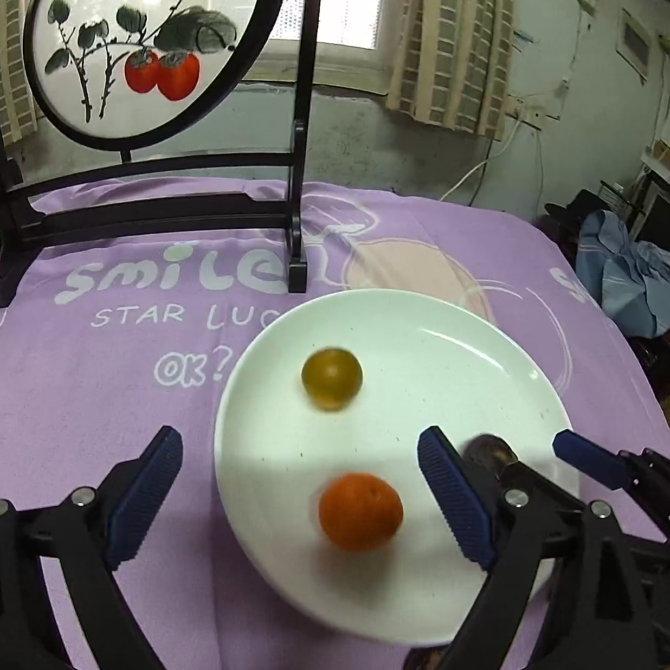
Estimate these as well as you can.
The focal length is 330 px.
After spinning the image a half circle, would the purple cloth at [20, 404] lie right or left of centre? Answer: right
Which way should the camera turn, left or right, for the purple cloth at [20, 404] to leave the frame before whatever is at the centre of the current view does? Answer: right
